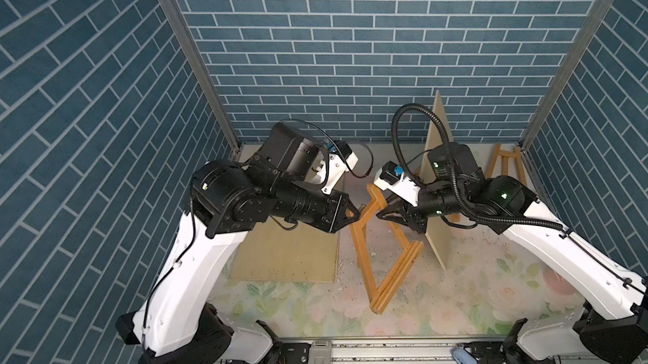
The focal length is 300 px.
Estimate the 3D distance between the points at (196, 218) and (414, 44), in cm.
82.2
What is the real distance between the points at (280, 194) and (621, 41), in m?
0.951
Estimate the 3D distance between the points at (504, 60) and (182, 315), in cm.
106.1
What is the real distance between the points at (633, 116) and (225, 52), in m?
1.165
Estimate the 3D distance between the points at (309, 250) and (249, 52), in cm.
65.4
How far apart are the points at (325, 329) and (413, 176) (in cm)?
52.0
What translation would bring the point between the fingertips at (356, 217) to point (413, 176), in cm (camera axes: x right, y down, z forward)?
10.4, -7.7, -1.4
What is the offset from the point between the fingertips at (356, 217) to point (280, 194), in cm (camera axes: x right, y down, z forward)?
-9.7, -5.5, -14.8
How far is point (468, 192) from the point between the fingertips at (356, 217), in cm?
20.3
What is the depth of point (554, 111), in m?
1.095
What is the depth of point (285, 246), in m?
0.933
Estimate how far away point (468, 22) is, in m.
0.895
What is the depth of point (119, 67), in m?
0.689
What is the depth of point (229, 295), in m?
0.857
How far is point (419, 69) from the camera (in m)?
1.014
